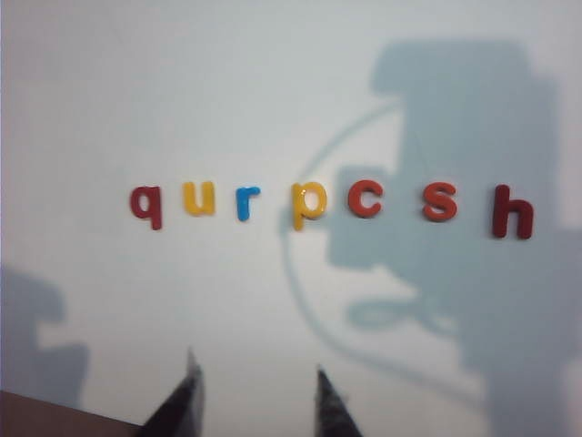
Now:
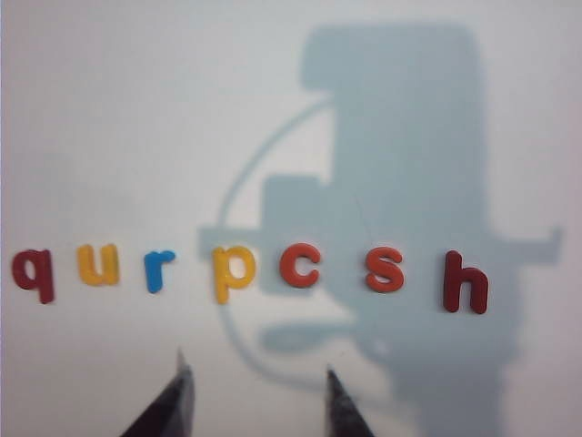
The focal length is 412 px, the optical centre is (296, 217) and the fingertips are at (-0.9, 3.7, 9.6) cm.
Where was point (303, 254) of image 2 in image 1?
[368, 189]
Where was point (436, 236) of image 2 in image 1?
[487, 172]
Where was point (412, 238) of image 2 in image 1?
[465, 174]
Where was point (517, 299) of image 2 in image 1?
[561, 227]
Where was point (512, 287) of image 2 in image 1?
[556, 216]
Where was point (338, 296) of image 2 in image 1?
[398, 225]
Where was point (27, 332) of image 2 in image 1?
[140, 254]
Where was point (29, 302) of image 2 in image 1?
[143, 229]
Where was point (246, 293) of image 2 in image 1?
[318, 222]
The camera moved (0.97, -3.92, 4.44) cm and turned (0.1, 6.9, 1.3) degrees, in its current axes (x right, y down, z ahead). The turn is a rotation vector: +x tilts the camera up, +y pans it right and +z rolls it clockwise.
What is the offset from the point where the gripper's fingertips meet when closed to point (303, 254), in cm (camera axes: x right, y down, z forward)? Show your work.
Match in image 1: (368, 189)
Lens distortion: small
Corrected for the turn = (368, 189) rotated by (-0.1, -6.9, -1.3) degrees = (317, 189)
Shift in y = 189 - 254 = -65 px
Pixels from centre = 189 - 217 = -28 px
Depth = (focal length * move down - pixels from centre * move ahead) / shift = (412 * (-3.92) - (-28) * 4.44) / (-65) = (-1615.04 - (-124.32)) / (-65) = -1490.72 / (-65) = 22.9 cm
Right of the camera = (x - centre x) * depth / focal length = (303 - 296) * 22.9 / 412 = 0.4 cm
Down from the camera = (y - centre y) * depth / focal length = (254 - 217) * 22.9 / 412 = 2.1 cm
From the fingertips = (right, down, depth) - fingertips = (0.4, 2.1, 22.9) - (-0.9, 3.7, 9.6) = (1.3, -1.6, 13.3) cm
Is that point where the fingertips would close? no
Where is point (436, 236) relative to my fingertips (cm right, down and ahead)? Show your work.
Match in image 1: (487, 172)
Lens distortion: small
Corrected for the turn = (487, 172) rotated by (-0.1, -6.9, -1.3) degrees = (429, 171)
Shift in y = 171 - 236 = -65 px
Pixels from centre = 171 - 217 = -46 px
Depth = (focal length * move down - pixels from centre * move ahead) / shift = (412 * (-3.92) - (-46) * 4.44) / (-65) = (-1615.04 - (-204.24)) / (-65) = -1410.8 / (-65) = 21.7 cm
Right of the camera = (x - centre x) * depth / focal length = (436 - 296) * 21.7 / 412 = 7.4 cm
Down from the camera = (y - centre y) * depth / focal length = (236 - 217) * 21.7 / 412 = 1.0 cm
From the fingertips = (right, down, depth) - fingertips = (7.4, 1.0, 21.7) - (-0.9, 3.7, 9.6) = (8.3, -2.7, 12.1) cm
Is that point where the fingertips would close? no
